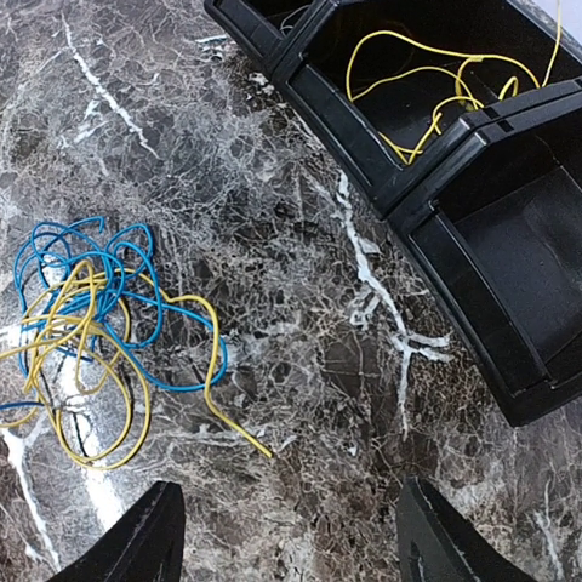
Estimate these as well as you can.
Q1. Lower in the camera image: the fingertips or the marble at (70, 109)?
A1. the fingertips

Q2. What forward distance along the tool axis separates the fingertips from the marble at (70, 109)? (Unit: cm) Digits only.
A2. 24.3

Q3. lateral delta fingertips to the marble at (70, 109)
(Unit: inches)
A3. left 6.7

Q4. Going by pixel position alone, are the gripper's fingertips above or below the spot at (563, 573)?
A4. above

